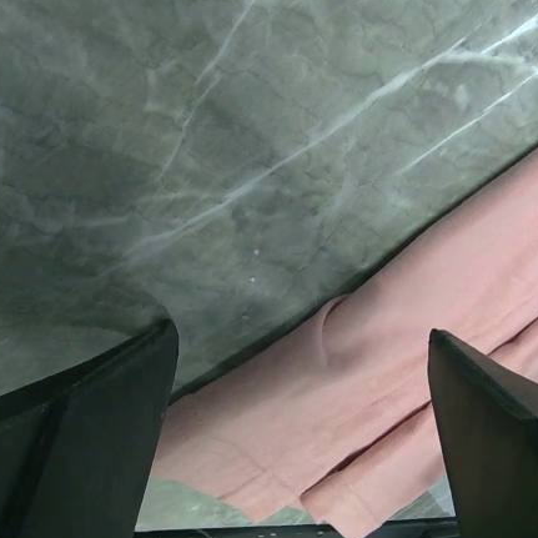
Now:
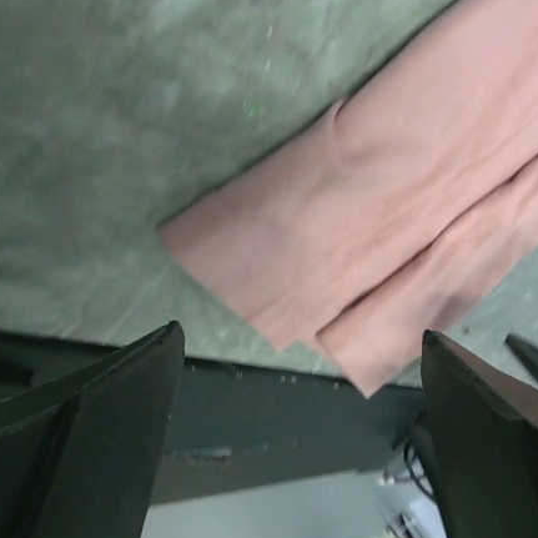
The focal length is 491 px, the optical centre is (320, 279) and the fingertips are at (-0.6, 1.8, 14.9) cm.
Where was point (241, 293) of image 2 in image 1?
[217, 479]
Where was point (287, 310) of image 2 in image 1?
[267, 485]
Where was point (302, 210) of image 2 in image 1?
[287, 398]
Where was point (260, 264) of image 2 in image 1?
[239, 451]
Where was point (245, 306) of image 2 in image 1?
[220, 489]
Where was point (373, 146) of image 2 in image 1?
[366, 335]
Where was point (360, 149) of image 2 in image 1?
[351, 339]
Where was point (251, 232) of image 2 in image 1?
[230, 424]
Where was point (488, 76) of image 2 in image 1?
[492, 262]
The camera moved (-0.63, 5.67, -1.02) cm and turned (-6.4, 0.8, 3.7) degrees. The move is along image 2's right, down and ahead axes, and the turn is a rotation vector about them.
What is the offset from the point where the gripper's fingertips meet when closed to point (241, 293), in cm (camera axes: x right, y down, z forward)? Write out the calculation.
Match in image 1: (217, 479)
Lens distortion: small
With the camera's turn undone = (217, 479) rotated by (6.4, -0.8, -3.7) degrees = (225, 424)
Parallax in y = 424 − 293 = 131 px
Pixels from centre = 424 − 279 = 145 px
Depth = (focal length × move down − pixels from centre × move ahead) / parallax = (491 × 5.67 − 145 × (-1.02)) / 131 = (2783.97 − (-147.9)) / 131 = 2931.87 / 131 = 22.4 cm
Right of the camera = (x − centre x) × depth / focal length = (241 − 320) × 22.4 / 491 = -3.6 cm
Down from the camera = (y − centre y) × depth / focal length = (293 − 279) × 22.4 / 491 = 0.6 cm
From the fingertips = (right, down, depth) − fingertips = (-3.6, 0.6, 22.4) − (-0.6, 1.8, 14.9) = (-3.0, -1.2, 7.5) cm
Is that point where the fingertips would close? no
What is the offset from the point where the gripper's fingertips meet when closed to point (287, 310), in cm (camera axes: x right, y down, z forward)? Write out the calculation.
Match in image 1: (267, 485)
Lens distortion: small
With the camera's turn undone = (267, 485) rotated by (6.4, -0.8, -3.7) degrees = (273, 426)
Parallax in y = 426 − 310 = 116 px
Pixels from centre = 426 − 279 = 147 px
Depth = (focal length × move down − pixels from centre × move ahead) / parallax = (491 × 5.67 − 147 × (-1.02)) / 116 = (2783.97 − (-149.94)) / 116 = 2933.91 / 116 = 25.3 cm
Right of the camera = (x − centre x) × depth / focal length = (287 − 320) × 25.3 / 491 = -1.7 cm
Down from the camera = (y − centre y) × depth / focal length = (310 − 279) × 25.3 / 491 = 1.6 cm
From the fingertips = (right, down, depth) − fingertips = (-1.7, 1.6, 25.3) − (-0.6, 1.8, 14.9) = (-1.1, -0.2, 10.4) cm
Is that point where the fingertips would close? no
